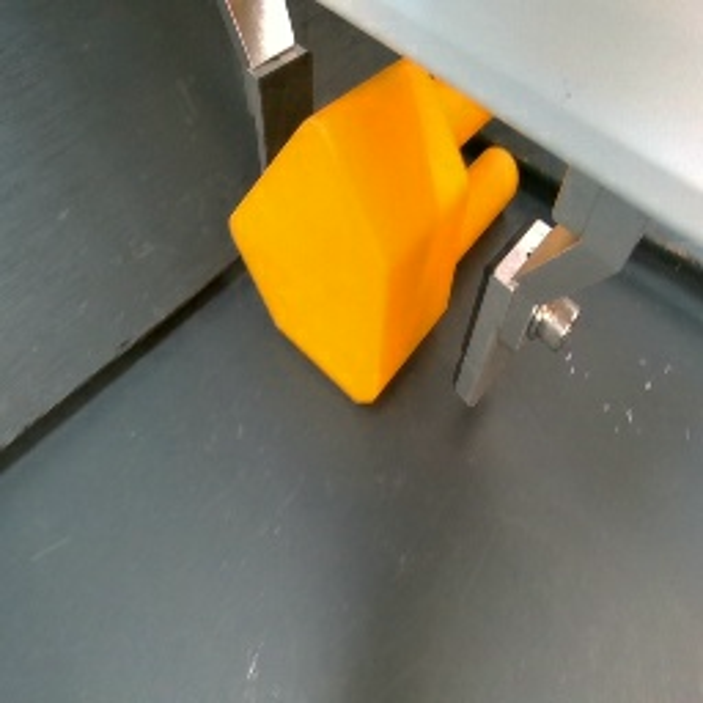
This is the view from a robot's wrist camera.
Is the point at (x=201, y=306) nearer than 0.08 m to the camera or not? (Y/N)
N

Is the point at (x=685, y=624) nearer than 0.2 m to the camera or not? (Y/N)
Y

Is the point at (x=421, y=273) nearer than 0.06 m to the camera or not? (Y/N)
N

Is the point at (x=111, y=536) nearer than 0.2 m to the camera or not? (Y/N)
Y

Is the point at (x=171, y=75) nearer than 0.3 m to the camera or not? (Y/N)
Y

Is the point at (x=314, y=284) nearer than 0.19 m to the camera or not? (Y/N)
Y

